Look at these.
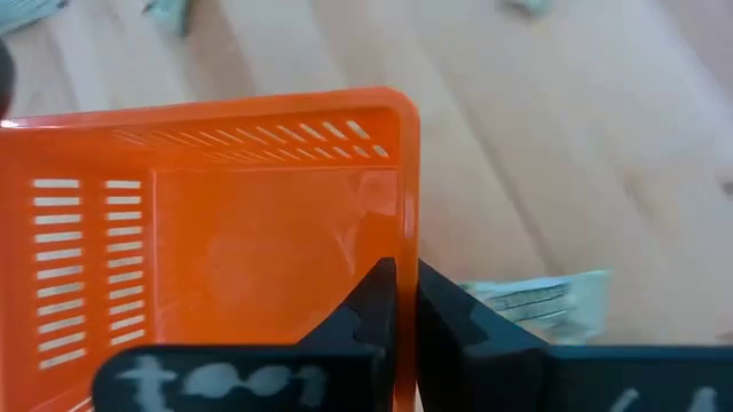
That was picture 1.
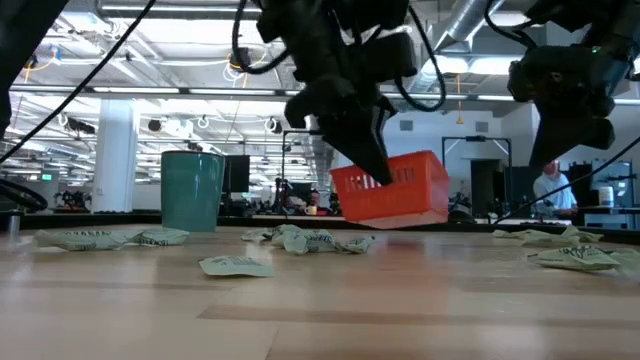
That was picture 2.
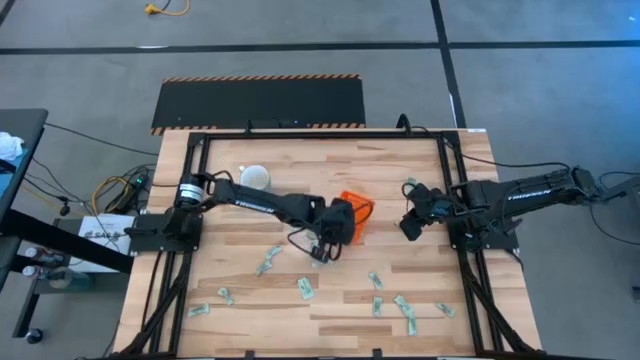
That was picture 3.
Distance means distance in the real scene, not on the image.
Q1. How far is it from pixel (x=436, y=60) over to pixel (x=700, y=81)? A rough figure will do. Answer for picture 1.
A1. 11 cm

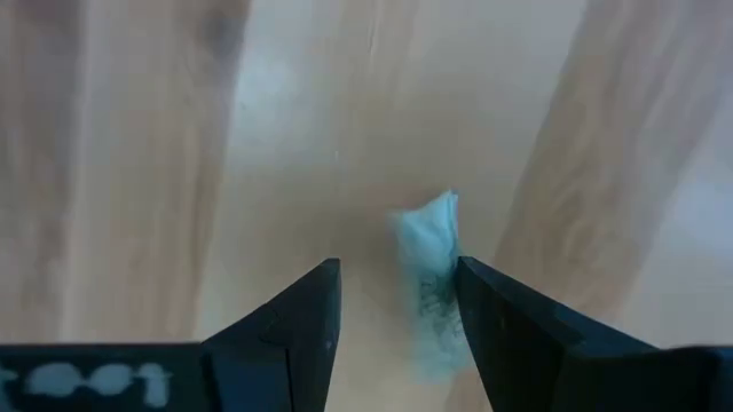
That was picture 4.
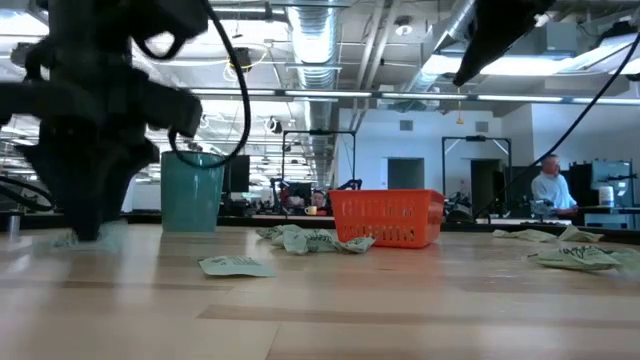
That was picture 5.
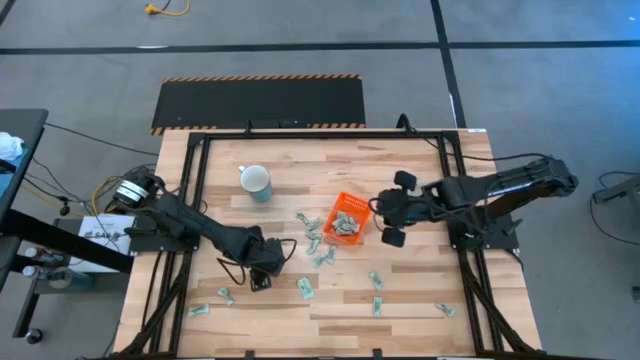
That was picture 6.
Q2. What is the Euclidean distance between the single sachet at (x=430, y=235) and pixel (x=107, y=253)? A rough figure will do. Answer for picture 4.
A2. 10 cm

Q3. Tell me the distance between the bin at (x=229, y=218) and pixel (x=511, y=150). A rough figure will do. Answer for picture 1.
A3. 13 cm

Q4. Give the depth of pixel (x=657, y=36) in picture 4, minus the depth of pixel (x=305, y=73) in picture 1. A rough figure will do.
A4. -9 cm

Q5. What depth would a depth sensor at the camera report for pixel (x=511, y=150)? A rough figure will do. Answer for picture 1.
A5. 17 cm

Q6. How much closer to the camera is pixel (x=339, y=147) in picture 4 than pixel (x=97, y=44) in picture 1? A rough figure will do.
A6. 12 cm

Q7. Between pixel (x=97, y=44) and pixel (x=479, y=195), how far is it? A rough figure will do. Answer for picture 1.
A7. 25 cm

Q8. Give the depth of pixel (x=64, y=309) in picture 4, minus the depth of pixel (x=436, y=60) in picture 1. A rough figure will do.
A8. -6 cm

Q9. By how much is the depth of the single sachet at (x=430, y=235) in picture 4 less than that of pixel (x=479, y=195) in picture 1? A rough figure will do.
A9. 6 cm

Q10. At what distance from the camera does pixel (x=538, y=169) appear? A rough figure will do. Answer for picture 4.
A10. 11 cm

